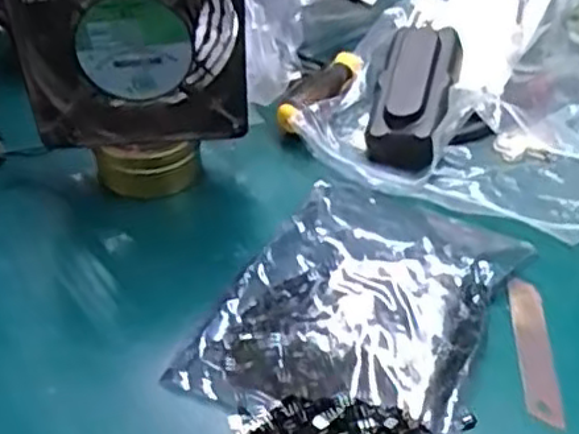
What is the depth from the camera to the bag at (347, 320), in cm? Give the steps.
Opposite edges: (207, 317), (459, 416)
Physical span across the view ≈ 14.3 cm
Apparent span = √((459 - 207)² + (416 - 317)²) = 271 px
Focal length ≈ 780 px
Distance = focal length × physical span / apparent span = 780 × 14.3 / 271 = 41.2 cm
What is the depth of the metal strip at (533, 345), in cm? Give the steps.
Opposite edges: (518, 279), (548, 425)
Physical span across the view ≈ 7.8 cm
Apparent span = √((548 - 518)² + (425 - 279)²) = 149 px
Distance = focal length × physical span / apparent span = 780 × 7.8 / 149 = 40.8 cm
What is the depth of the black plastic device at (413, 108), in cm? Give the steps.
Opposite edges: (431, 26), (390, 168)
Physical span across the view ≈ 9.6 cm
Apparent span = √((431 - 390)² + (168 - 26)²) = 148 px
Distance = focal length × physical span / apparent span = 780 × 9.6 / 148 = 50.6 cm
